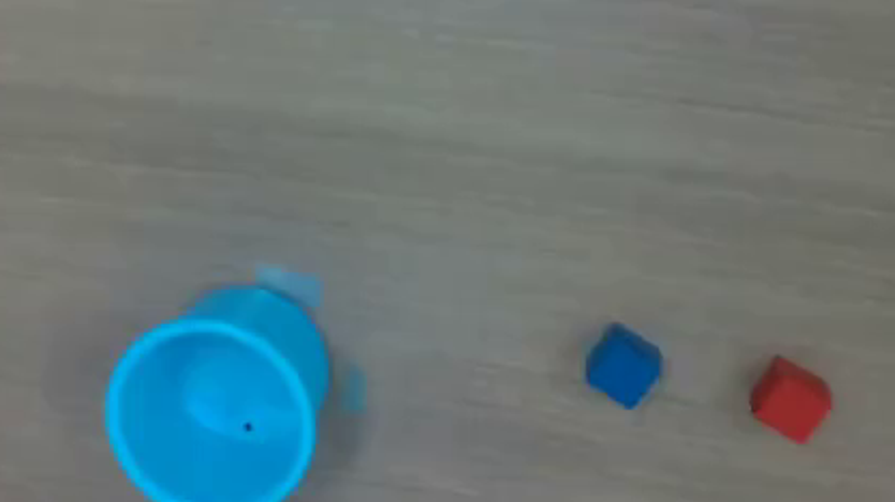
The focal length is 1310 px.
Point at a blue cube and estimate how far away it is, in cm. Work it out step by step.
Pixel: (623, 363)
Endpoints: (594, 345), (653, 385)
Apparent size = sqrt((653 - 594)^2 + (385 - 345)^2) = 71 px
Physical size ≈ 3.2 cm
Depth = focal length * physical size / apparent size = 1310 * 3.2 / 71 = 59.0 cm
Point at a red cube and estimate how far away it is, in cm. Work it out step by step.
Pixel: (790, 397)
Endpoints: (772, 428), (810, 371)
Apparent size = sqrt((810 - 772)^2 + (428 - 371)^2) = 69 px
Physical size ≈ 3.2 cm
Depth = focal length * physical size / apparent size = 1310 * 3.2 / 69 = 60.8 cm
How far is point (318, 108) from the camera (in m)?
0.636
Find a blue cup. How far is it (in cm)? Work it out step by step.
Pixel: (213, 397)
Endpoints: (125, 471), (327, 349)
Apparent size = sqrt((327 - 125)^2 + (471 - 349)^2) = 236 px
Physical size ≈ 11.0 cm
Depth = focal length * physical size / apparent size = 1310 * 11.0 / 236 = 61.1 cm
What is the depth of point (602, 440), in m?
0.644
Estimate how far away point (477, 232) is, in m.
0.634
